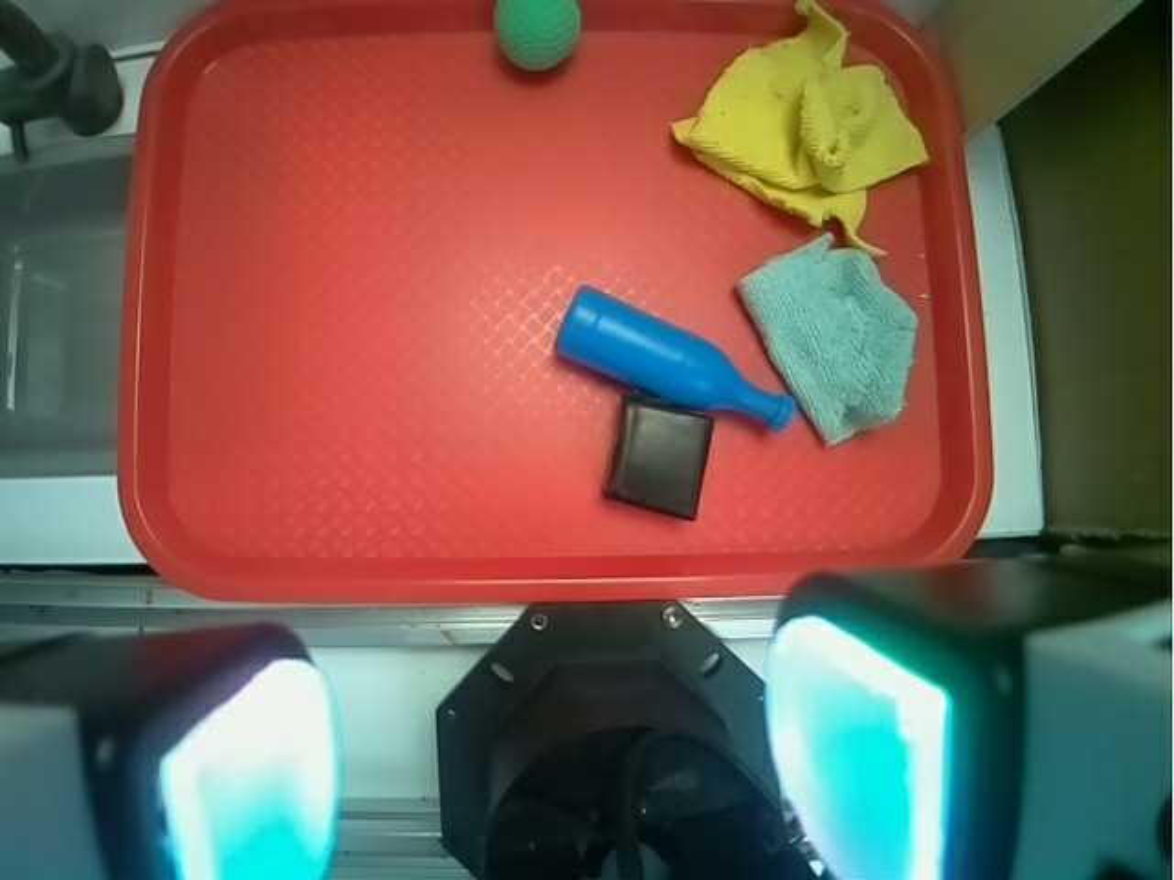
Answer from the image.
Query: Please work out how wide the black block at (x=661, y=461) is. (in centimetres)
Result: I'd estimate 4 cm.
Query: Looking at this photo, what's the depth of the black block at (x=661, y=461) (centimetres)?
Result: Roughly 27 cm from the viewpoint.
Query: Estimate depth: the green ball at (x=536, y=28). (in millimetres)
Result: 264 mm, roughly.
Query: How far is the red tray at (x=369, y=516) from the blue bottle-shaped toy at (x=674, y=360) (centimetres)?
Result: It comes to 16 cm.
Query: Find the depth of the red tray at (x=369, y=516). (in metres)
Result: 0.28 m or so.
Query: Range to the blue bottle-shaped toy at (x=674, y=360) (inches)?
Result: It's 10 in away.
